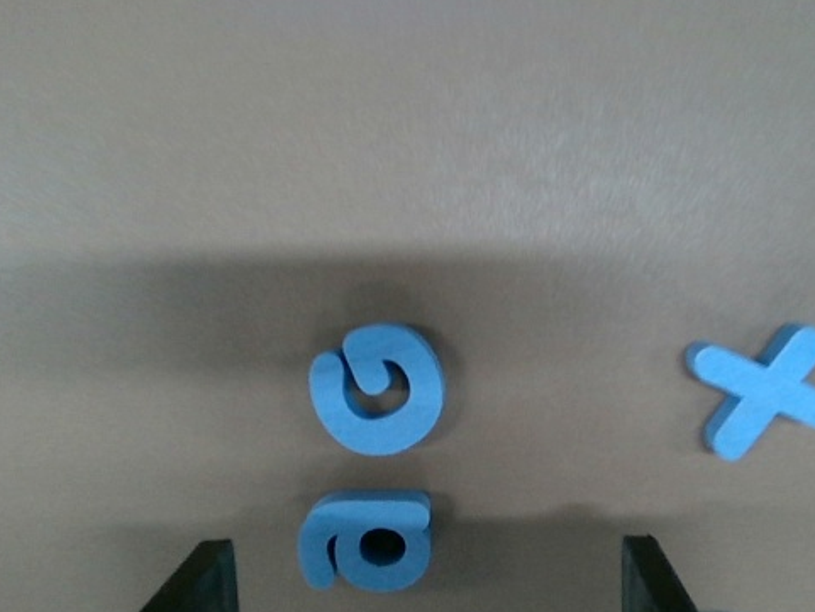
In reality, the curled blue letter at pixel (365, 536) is 32mm wide.
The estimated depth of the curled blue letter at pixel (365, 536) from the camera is 165mm.
